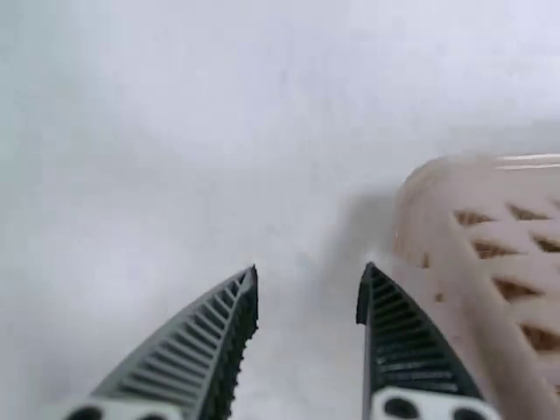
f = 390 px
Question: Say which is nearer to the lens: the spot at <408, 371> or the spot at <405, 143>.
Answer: The spot at <408, 371>

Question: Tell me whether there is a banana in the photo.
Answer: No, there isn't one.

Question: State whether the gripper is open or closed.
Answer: The gripper is open.

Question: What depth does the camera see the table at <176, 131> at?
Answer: 17.5 centimeters

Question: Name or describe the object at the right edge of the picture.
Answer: A pale pink plastic basket with holes

